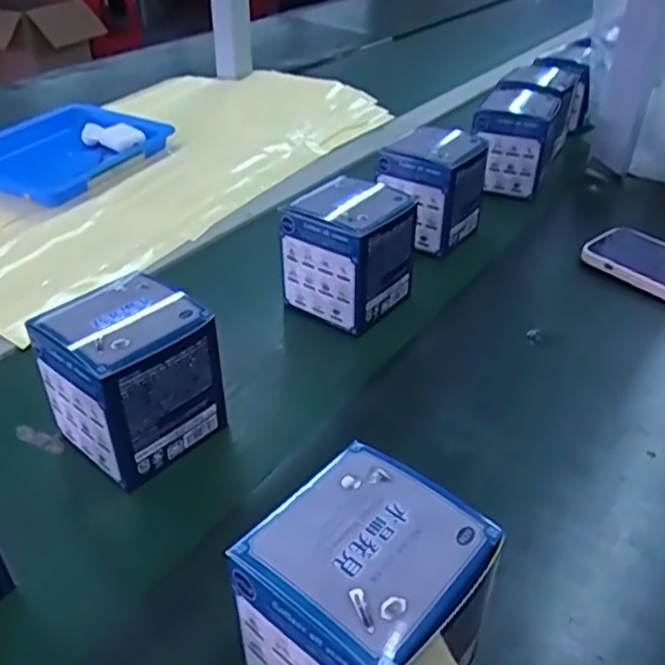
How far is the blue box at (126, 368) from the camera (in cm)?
42.1
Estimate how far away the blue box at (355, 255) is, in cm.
54.7
